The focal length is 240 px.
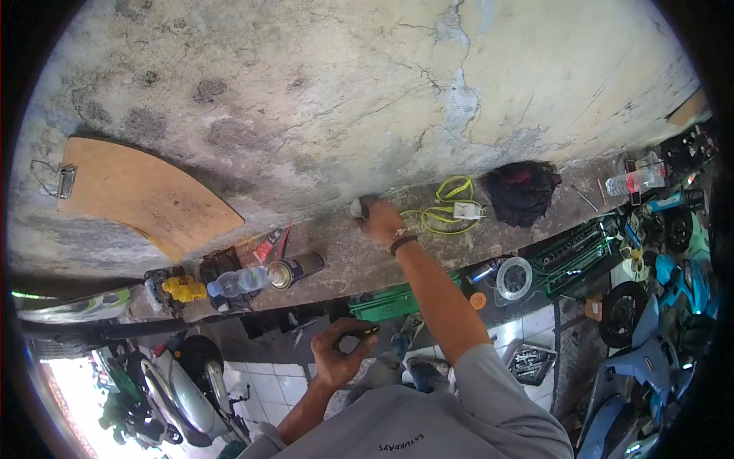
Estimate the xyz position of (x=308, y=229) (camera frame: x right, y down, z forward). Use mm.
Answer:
(-170, 7, 656)

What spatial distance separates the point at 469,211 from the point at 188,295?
0.964m

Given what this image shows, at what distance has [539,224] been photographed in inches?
20.80

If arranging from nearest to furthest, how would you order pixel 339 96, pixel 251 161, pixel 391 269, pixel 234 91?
pixel 234 91 → pixel 339 96 → pixel 251 161 → pixel 391 269

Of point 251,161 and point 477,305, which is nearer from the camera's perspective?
point 251,161

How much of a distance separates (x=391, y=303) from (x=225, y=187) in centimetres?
101.4

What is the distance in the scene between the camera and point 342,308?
3.943 feet

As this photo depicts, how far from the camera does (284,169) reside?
14.15 inches

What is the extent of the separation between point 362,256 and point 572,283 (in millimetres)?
1290

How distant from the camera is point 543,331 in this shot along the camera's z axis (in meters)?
1.130

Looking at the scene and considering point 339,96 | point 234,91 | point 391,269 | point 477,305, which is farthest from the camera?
point 477,305

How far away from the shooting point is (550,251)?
1.004 m

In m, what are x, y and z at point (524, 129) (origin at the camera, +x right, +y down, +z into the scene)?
(0.275, -0.172, 0.321)

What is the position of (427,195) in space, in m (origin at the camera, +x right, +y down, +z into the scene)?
(0.151, -0.083, 0.591)

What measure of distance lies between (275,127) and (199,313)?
0.923 meters

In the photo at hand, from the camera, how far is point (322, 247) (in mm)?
646

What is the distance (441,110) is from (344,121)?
13.4cm

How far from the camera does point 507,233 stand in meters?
0.550

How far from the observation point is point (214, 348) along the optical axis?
57.63 inches

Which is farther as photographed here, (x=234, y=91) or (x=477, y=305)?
(x=477, y=305)

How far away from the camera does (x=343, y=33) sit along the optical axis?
0.145 m

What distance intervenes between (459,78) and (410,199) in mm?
398

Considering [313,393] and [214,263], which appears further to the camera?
[214,263]
